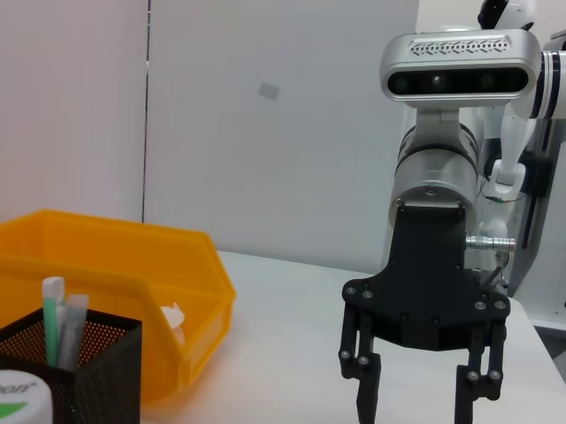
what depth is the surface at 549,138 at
192.4 cm.
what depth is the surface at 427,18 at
243.8 cm.
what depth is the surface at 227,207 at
87.9 cm.
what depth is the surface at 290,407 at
46.0 cm.
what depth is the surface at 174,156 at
87.8 cm.
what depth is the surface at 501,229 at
180.5 cm.
